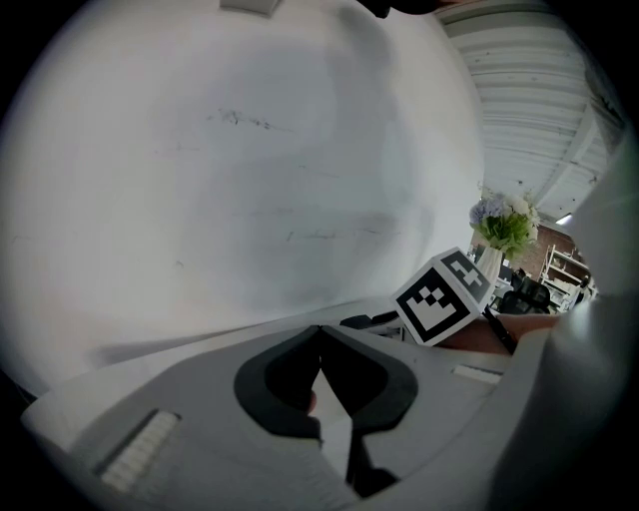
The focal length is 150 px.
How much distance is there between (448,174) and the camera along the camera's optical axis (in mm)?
438

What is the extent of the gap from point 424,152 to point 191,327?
26.09 inches

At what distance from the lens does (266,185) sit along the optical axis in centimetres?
18.2

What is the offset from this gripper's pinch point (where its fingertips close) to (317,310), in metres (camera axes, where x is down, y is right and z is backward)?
(0.067, -0.010, -0.194)

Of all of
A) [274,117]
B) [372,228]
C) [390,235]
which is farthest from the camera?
[390,235]

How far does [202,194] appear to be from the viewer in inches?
5.79

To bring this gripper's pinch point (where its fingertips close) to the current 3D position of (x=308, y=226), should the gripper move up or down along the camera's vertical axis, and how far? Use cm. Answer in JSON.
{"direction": "up", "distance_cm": 9.8}

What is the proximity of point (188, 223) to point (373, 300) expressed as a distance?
1.349 ft

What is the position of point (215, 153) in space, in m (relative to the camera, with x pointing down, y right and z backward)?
(-0.120, -0.122, -0.138)

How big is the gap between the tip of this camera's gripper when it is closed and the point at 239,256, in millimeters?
153

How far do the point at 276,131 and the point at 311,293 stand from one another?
0.271 m

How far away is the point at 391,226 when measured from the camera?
34.0cm

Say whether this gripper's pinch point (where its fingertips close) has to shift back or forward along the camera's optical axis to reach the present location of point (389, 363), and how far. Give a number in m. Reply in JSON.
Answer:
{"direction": "back", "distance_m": 0.053}

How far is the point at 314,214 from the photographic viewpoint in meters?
0.231

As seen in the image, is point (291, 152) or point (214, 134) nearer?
point (214, 134)

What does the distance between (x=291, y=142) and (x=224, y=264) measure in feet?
0.632

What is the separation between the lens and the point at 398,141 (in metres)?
0.266

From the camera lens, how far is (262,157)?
0.167 meters

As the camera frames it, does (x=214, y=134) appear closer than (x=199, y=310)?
Yes

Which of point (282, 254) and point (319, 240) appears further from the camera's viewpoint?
point (319, 240)

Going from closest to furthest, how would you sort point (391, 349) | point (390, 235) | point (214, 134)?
1. point (391, 349)
2. point (214, 134)
3. point (390, 235)

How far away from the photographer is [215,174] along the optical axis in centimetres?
14.7

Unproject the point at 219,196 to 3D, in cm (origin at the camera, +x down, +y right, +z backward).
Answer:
(-7.1, -12.1, -15.8)

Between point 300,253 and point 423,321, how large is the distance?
19.1cm

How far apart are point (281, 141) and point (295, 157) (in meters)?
0.029

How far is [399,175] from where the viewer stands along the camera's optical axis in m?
0.300

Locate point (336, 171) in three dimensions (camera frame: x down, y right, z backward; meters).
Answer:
(-0.135, 0.031, -0.225)
